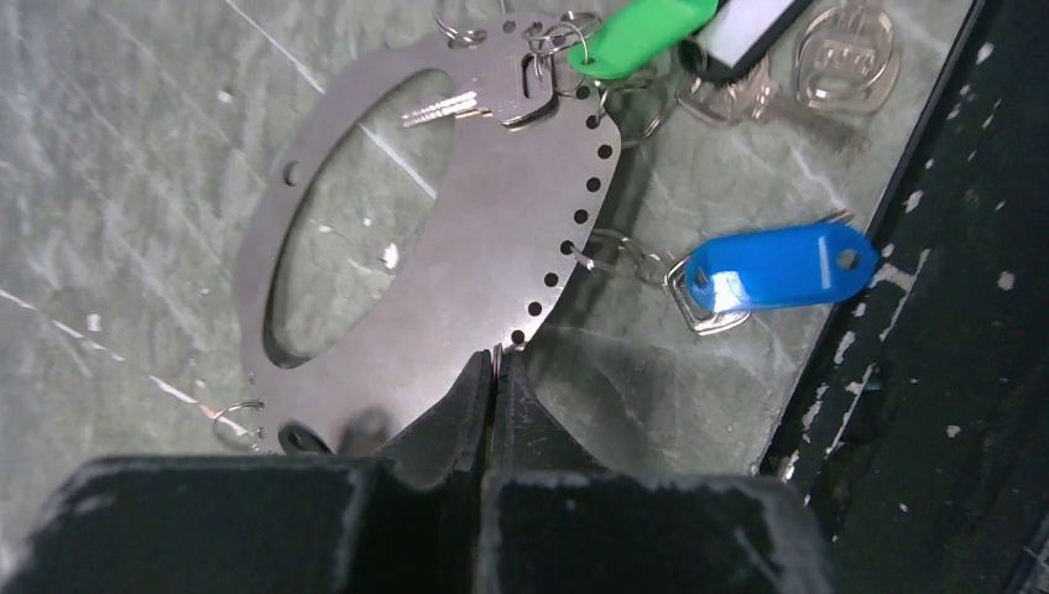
Physically, the blue plastic key tag located at (792,266) is about 5.1 cm in length.
The physical width of the blue plastic key tag located at (792,266) comes out to 2.1 cm.
The silver key located at (507,98) lies at roughly 15.9 cm from the camera.
